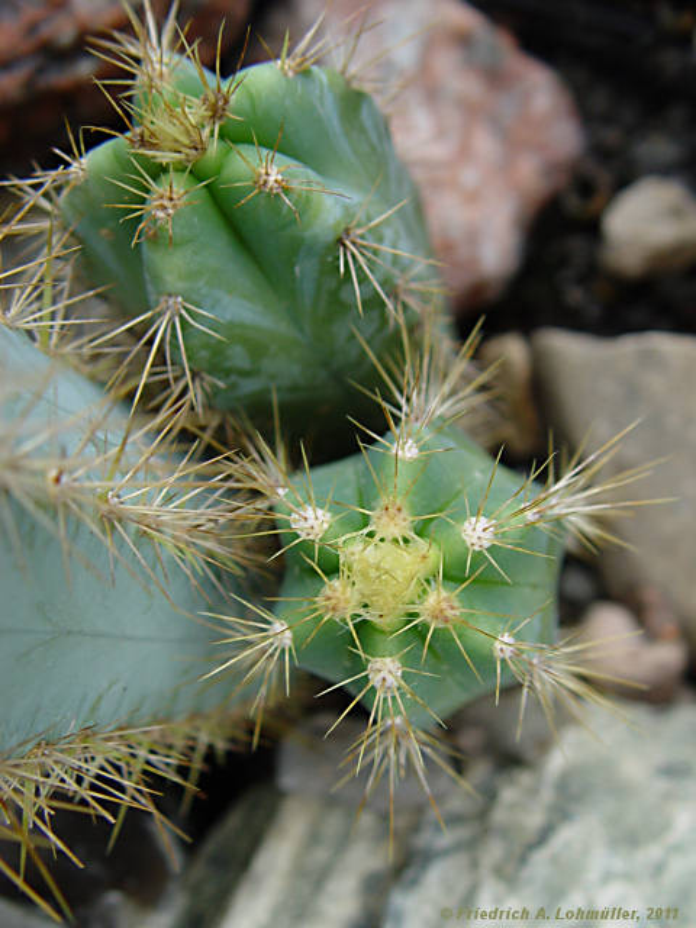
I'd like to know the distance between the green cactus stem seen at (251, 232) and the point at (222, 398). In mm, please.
about 38mm
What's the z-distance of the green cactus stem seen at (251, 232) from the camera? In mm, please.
about 228mm
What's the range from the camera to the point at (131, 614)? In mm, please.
about 222mm
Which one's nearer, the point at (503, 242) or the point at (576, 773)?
the point at (576, 773)
